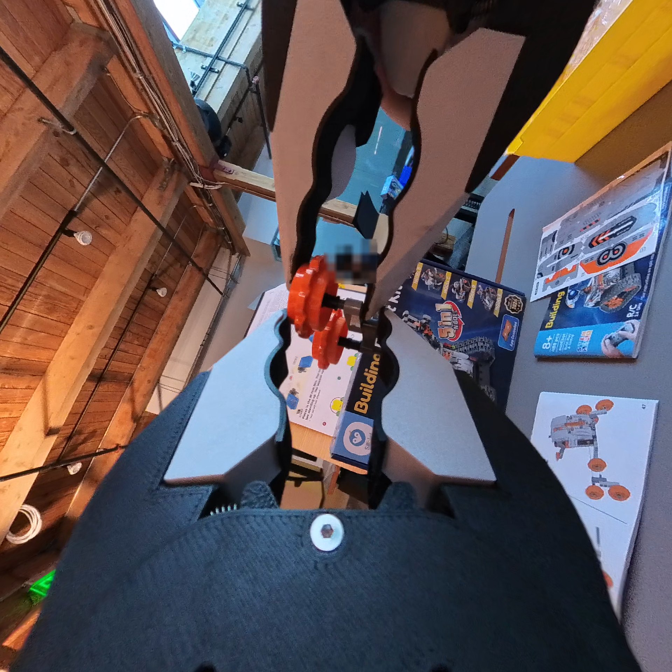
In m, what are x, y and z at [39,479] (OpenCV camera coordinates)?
(-3.046, 1.475, 2.895)

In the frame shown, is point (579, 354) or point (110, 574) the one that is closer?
point (110, 574)

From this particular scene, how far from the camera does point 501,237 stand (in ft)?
1.957

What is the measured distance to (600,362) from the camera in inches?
11.43

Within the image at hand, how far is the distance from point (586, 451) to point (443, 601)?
0.333m

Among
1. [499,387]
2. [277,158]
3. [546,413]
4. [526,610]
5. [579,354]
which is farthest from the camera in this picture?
[499,387]

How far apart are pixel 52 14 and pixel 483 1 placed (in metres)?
3.377

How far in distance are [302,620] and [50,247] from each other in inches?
130.46

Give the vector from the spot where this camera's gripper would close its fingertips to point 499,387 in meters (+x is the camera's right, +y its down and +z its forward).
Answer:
(0.239, 0.090, 0.259)

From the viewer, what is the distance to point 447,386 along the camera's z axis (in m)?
0.086

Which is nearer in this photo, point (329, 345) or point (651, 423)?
point (329, 345)

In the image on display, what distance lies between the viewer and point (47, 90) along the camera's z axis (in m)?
1.891

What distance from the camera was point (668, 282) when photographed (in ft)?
0.831

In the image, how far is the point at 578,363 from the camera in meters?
0.316

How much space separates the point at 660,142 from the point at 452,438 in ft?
1.512

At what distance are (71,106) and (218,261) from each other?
3.051m

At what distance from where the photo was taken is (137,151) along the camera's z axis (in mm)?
2860

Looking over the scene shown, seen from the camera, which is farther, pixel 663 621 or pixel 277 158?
pixel 663 621

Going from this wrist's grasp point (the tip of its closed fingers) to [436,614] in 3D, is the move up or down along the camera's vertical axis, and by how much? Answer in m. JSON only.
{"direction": "down", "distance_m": 0.055}

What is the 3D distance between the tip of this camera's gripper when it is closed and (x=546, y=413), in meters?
0.327

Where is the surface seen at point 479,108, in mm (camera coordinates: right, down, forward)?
(45, -71, 88)

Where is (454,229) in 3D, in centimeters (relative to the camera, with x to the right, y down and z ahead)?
(138.0, -124.9, 329.3)

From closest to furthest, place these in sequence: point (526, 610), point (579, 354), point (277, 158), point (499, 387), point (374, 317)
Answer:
point (526, 610), point (277, 158), point (374, 317), point (579, 354), point (499, 387)

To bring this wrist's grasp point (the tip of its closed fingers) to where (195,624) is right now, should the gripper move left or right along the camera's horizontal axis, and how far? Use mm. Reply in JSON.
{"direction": "left", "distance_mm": 20}

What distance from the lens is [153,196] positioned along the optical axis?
3107mm

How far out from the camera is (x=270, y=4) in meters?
0.093

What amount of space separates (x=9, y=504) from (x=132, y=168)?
3.244 meters
